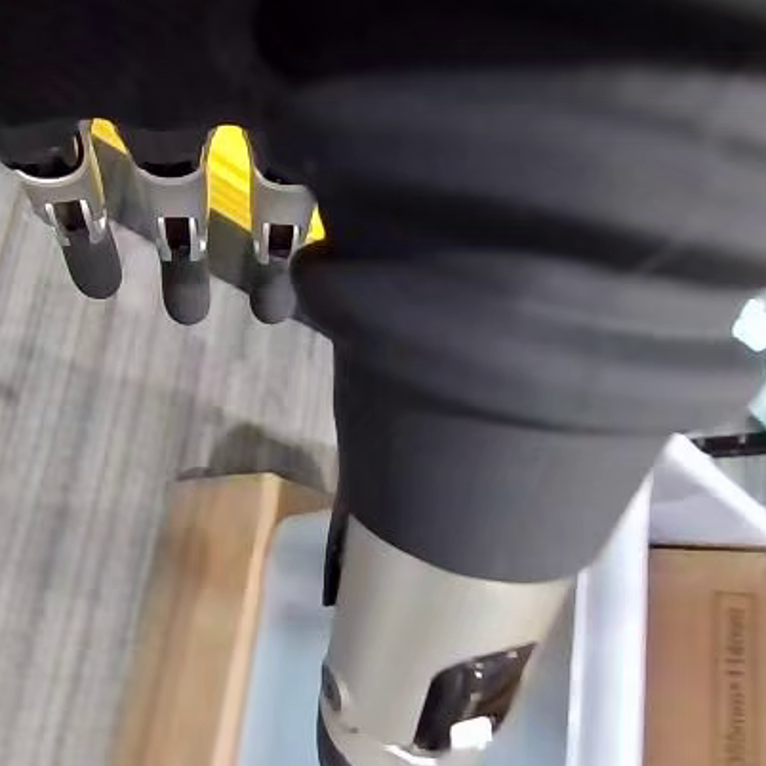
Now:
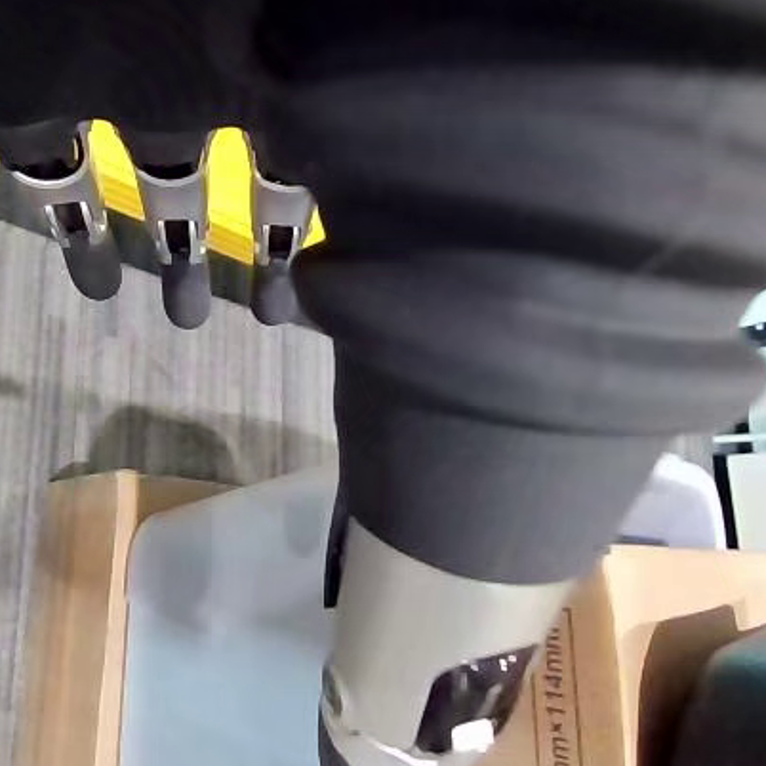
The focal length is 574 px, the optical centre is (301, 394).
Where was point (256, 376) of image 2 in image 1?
hidden
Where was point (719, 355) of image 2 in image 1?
on the gripper
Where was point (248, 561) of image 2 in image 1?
hidden
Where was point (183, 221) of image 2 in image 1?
on the gripper
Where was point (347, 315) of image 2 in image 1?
on the gripper
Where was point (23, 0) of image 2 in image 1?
on the gripper
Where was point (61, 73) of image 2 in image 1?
on the gripper
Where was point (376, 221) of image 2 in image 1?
on the gripper
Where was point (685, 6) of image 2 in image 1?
on the gripper
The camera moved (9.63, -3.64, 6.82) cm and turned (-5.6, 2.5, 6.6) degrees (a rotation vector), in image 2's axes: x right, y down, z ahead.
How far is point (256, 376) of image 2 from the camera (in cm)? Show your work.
Same point in image 1: hidden, so can't triangulate
Depth ≈ 77.2 cm
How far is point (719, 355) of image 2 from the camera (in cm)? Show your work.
Same point in image 1: it moves with the camera, so can't triangulate
Depth ≈ 6.5 cm
